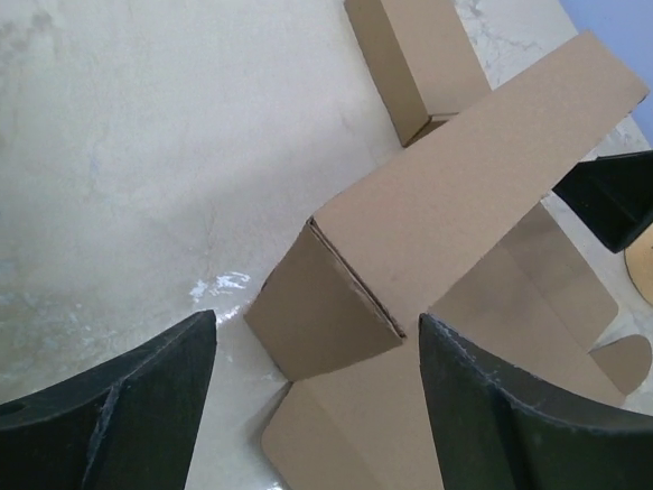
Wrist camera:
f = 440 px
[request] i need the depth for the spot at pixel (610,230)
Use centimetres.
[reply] About 28.2 cm
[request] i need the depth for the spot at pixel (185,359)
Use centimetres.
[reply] About 11.8 cm
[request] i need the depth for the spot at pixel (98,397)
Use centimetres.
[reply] About 7.9 cm
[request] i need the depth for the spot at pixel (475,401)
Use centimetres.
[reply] About 8.7 cm
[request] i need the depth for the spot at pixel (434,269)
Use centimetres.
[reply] About 17.8 cm
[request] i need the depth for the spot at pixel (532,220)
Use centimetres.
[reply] About 47.0 cm
